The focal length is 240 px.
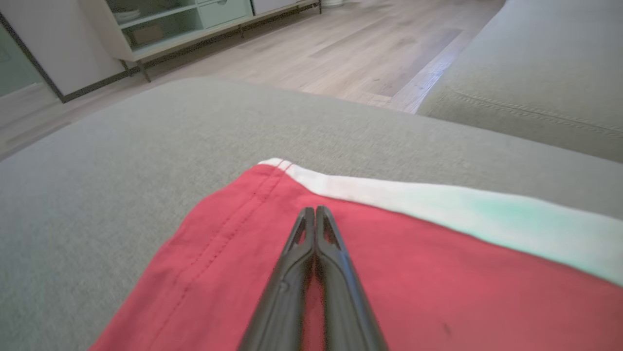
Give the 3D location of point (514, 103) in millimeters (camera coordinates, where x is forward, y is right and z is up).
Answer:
(315, 274, 124)

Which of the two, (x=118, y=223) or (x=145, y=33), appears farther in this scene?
(x=145, y=33)

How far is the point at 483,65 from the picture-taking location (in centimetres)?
37.5

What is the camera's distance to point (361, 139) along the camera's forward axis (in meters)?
0.211

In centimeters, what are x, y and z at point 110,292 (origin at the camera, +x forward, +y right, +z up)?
(13.1, -11.3, -5.5)

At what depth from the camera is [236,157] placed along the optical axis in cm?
20.5

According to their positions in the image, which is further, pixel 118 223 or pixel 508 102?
pixel 508 102

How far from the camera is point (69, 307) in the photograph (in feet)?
0.420

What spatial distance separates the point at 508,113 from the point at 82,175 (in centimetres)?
50.2

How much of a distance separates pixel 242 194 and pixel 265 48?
2018 millimetres

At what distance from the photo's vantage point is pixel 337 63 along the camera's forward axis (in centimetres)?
142.2

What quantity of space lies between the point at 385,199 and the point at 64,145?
38.1cm

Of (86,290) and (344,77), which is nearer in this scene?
(86,290)

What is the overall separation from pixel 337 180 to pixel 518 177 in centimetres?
12.7

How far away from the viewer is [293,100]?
0.293 metres

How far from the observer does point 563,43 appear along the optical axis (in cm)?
37.2

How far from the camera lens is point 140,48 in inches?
59.56

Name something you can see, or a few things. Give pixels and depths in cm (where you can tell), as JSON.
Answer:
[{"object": "white band", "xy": [438, 204]}, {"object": "garment", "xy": [438, 273], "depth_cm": 10.7}]
